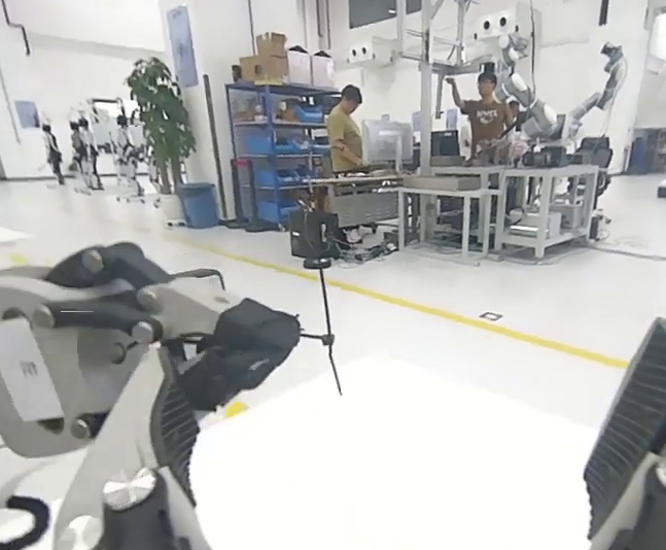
Say how much deeper the point at <83, 63> sits than the point at <566, 229>. [m]
=> Approximately 3.38m
Say how much deeper the point at <547, 33> sits than the point at <376, 513>. [m]
=> Approximately 5.73m
Say how much deeper the point at <29, 21> sits than the point at <304, 406>. [m]
=> Approximately 6.69m
Distance of the point at <399, 351> from the lens? [m]
=> Approximately 2.40m
